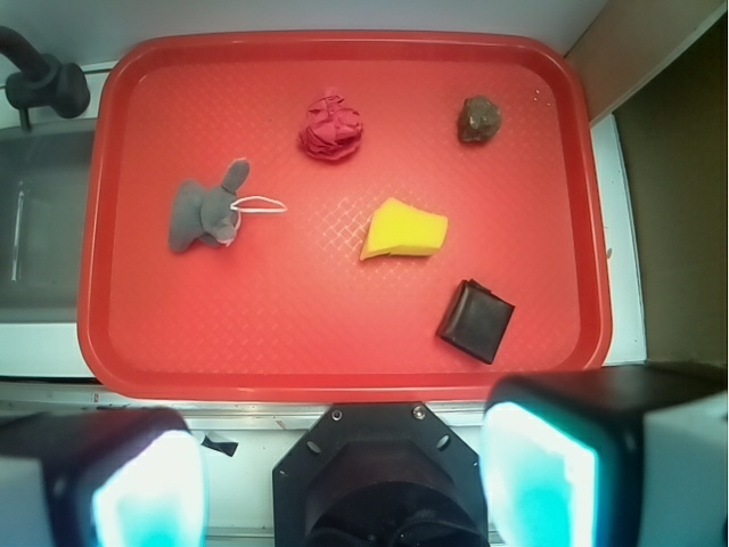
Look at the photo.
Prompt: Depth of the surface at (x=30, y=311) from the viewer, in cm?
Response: 28.7cm

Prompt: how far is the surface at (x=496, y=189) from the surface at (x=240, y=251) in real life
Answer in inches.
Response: 8.4in

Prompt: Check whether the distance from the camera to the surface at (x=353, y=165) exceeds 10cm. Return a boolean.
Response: true

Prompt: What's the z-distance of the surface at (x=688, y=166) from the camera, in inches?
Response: 10.0in

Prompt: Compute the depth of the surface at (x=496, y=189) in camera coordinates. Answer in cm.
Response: 30.6cm

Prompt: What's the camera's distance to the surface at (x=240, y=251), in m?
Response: 0.294m

